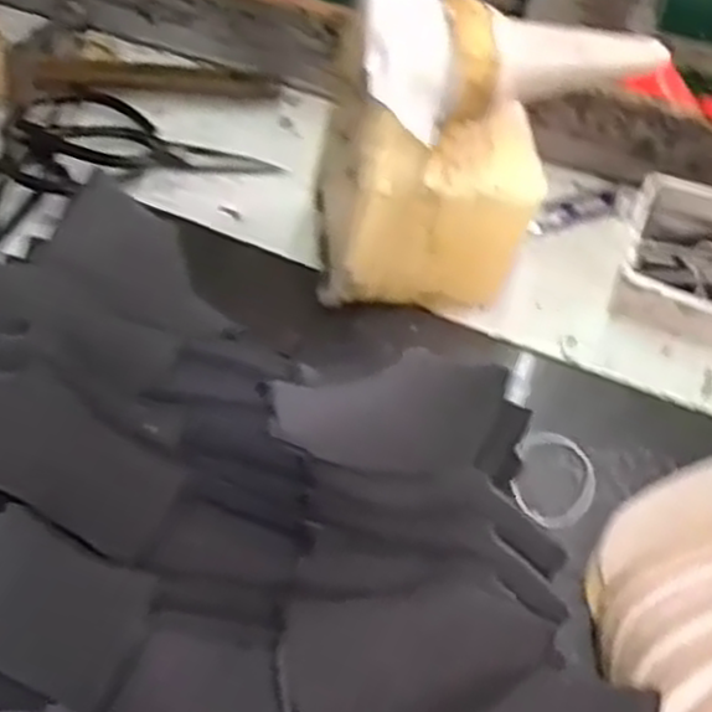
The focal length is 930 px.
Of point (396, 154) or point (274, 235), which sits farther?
point (274, 235)

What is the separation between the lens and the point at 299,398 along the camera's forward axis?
0.516 m

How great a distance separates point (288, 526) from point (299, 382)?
0.079m

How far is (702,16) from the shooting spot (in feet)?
6.016

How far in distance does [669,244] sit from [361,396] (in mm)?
258

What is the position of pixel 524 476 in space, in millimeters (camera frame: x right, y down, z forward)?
(101, 70, 549)

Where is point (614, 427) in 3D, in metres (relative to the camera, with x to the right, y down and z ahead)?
(0.164, 0.044, 0.576)

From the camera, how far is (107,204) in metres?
0.570

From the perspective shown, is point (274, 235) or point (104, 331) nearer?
point (104, 331)

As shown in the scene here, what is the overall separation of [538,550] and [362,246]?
8.19 inches

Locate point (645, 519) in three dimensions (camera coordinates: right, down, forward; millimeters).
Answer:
(165, 91, 520)

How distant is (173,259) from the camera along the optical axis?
0.579m

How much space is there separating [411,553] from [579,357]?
0.653 ft

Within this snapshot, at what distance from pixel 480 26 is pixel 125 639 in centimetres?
36.4

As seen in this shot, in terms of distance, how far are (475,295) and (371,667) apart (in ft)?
0.787

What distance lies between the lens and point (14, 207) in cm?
68.1

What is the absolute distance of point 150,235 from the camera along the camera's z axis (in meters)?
0.580

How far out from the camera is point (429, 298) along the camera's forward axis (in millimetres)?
612

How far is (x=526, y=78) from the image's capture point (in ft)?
1.670

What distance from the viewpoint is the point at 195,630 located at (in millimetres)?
496
